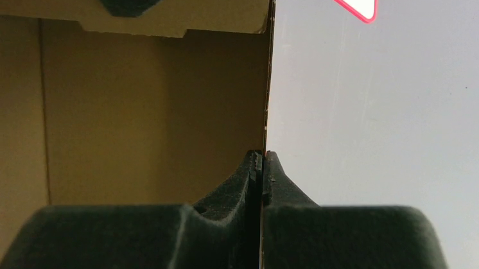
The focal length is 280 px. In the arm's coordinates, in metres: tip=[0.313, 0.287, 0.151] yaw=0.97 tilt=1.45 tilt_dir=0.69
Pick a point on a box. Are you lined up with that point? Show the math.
Box: at (133, 93)
Where the gripper would land if it went straight down: (12, 126)
Error right in the image ≈ 0.034 m
Error up in the image ≈ -0.009 m (measured parallel to the ground, though from here the point appears above the landing spot)
Image right, in the arm's axes = (cos(yaw), sin(yaw)) = (cos(0.97), sin(0.97)) = (0.565, 0.825)
Image up, in the arm's axes = (-sin(yaw), cos(yaw)) = (-0.825, 0.565)
Move = error right × image right + error up × image up = 0.034 × (0.565, 0.825) + (-0.009) × (-0.825, 0.565) = (0.027, 0.023) m
Target = tip + move = (0.313, 0.287) + (0.027, 0.023) = (0.340, 0.310) m
Distance to move = √(0.027² + 0.023²) = 0.035 m
Lined up (within 0.02 m)? 0.035 ≥ 0.02, so no
